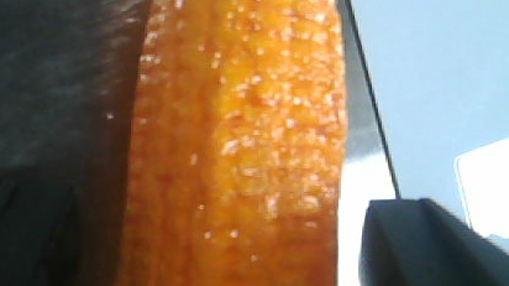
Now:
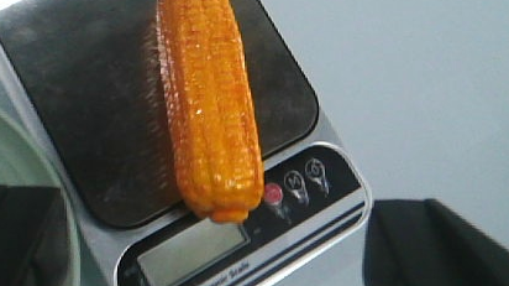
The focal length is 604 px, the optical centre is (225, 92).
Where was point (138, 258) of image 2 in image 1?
out of view
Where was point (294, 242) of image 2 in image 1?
out of view
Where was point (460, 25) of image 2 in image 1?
out of view
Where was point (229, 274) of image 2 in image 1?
out of view
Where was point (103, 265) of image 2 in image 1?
out of view
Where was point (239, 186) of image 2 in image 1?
out of view
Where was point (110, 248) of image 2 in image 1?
out of view
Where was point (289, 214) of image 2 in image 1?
out of view
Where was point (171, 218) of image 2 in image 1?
out of view
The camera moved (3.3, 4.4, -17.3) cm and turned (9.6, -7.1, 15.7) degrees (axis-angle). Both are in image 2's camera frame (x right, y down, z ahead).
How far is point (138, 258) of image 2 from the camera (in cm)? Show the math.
In image 1: out of view, so can't triangulate
Estimated depth ≈ 29.0 cm
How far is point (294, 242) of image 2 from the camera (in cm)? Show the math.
In image 1: out of view, so can't triangulate
Estimated depth ≈ 31.2 cm
